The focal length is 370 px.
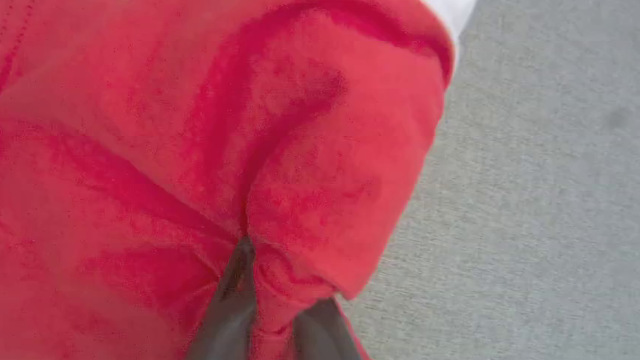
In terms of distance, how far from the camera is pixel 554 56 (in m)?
0.213

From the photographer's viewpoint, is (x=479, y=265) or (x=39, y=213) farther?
(x=479, y=265)

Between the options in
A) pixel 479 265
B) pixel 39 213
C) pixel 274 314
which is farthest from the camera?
pixel 479 265

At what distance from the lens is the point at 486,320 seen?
0.591 ft

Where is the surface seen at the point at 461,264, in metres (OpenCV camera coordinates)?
(0.064, 0.039, 0.177)

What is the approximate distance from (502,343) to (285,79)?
0.167m

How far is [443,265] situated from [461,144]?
5.6 centimetres

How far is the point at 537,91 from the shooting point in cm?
20.5

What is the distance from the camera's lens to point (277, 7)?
0.086 meters

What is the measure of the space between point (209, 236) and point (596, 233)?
208 mm

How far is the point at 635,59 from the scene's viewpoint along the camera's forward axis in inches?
9.44

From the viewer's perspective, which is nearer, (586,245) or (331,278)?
(331,278)

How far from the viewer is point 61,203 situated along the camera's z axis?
93 mm

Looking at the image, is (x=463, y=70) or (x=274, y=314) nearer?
(x=274, y=314)

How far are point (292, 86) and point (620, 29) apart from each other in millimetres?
239

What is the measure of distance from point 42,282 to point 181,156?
6.4 cm

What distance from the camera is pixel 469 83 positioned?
18.9cm

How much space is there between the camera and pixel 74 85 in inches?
3.46

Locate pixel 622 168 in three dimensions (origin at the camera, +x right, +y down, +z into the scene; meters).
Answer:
(0.163, -0.006, 0.224)

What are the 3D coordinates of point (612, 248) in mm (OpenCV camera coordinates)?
(154, 37, 215)

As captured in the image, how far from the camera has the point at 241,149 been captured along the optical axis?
0.304 ft

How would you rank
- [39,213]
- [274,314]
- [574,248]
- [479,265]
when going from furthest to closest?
1. [574,248]
2. [479,265]
3. [39,213]
4. [274,314]

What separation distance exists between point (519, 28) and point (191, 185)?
0.190 meters
